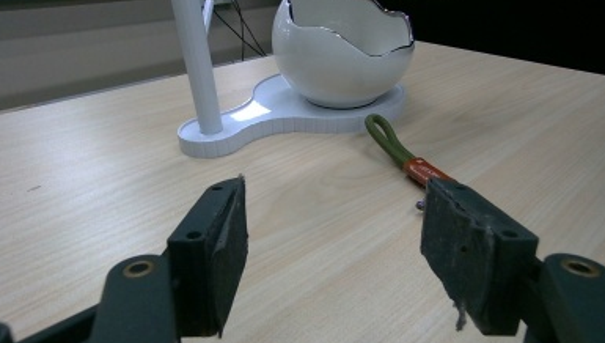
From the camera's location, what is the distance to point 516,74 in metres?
0.447

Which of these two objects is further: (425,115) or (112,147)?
(425,115)

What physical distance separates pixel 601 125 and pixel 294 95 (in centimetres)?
29.6

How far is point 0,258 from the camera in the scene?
19.1cm

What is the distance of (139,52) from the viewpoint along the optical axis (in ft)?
3.898

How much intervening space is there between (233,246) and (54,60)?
1266 mm

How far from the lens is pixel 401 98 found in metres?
0.348

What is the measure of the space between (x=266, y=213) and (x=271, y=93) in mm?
182

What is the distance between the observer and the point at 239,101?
38.2 centimetres

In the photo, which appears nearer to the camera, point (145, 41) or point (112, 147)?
point (112, 147)

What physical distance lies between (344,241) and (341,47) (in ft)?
0.519

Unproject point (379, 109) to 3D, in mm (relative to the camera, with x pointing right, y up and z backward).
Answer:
(73, 59, -325)

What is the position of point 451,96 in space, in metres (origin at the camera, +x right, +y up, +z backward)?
(0.170, 0.085, -0.386)

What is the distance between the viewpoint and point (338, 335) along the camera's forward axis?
0.481ft

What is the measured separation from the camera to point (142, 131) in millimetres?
326

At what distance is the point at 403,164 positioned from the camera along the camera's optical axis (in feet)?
0.823
